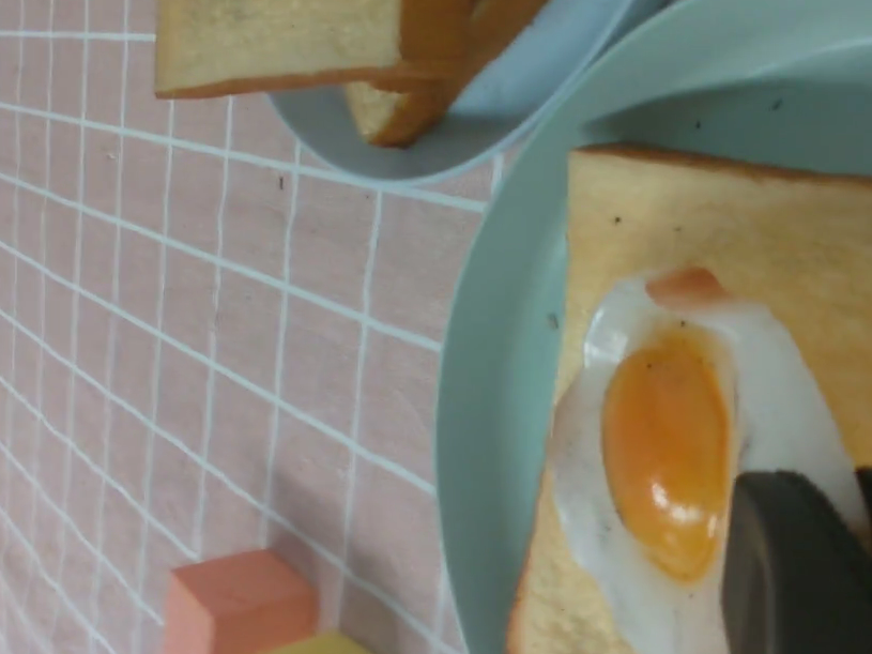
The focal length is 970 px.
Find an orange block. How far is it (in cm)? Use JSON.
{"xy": [241, 611], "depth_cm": 29.6}
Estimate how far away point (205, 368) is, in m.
0.369
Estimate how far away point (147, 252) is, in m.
0.406
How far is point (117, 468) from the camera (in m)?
0.441
